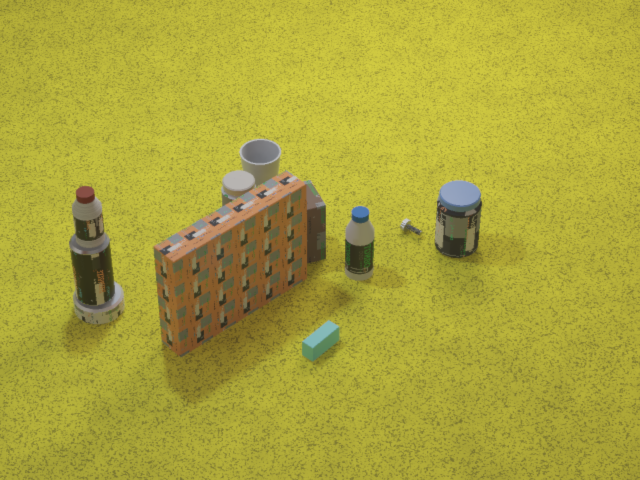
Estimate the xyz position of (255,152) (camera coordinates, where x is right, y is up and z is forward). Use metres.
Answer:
(-0.118, 0.159, 2.933)

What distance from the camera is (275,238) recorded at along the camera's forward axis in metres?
2.669

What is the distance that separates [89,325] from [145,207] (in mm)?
316

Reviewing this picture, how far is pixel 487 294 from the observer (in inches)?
108.87

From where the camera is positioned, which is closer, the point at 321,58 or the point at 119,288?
the point at 119,288

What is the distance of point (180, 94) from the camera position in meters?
3.201

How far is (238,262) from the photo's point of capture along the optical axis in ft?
8.626

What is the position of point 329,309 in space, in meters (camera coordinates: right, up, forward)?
(0.016, -0.118, 2.736)

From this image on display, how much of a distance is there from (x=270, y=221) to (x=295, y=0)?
956 millimetres

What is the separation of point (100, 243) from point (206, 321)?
21.5 cm

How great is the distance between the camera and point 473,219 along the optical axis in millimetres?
2779

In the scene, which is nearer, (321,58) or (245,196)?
(245,196)

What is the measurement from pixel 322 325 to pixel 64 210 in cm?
57.6

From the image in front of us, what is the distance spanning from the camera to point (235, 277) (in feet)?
8.675

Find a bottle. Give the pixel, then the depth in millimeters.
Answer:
(359,245), 2737 millimeters

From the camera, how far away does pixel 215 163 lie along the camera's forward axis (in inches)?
119.50

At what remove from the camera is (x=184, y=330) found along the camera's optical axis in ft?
8.589

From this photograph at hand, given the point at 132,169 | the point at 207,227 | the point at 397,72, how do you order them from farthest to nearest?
the point at 397,72 → the point at 132,169 → the point at 207,227
